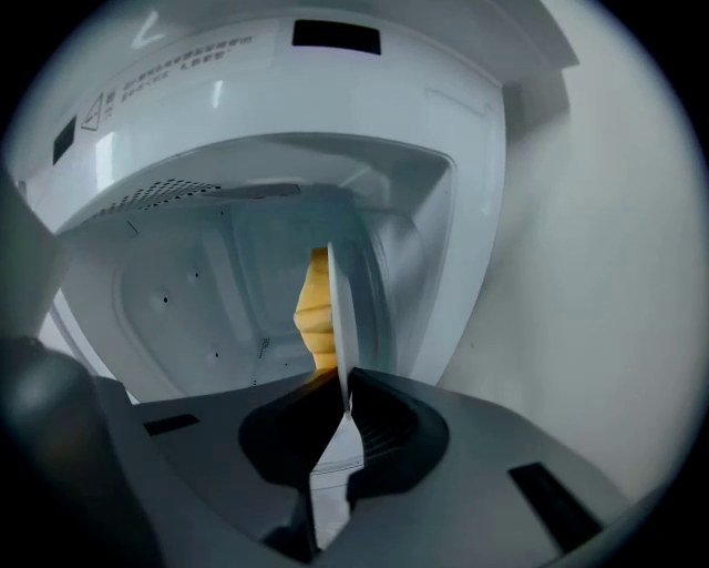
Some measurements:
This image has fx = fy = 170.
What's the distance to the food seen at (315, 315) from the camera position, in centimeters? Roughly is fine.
10cm.
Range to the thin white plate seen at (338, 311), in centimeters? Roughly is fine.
10cm.
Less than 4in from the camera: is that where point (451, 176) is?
Yes.
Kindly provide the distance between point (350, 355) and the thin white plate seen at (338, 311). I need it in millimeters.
30mm.
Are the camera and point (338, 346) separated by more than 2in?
Yes.
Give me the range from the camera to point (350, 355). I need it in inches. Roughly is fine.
4in.
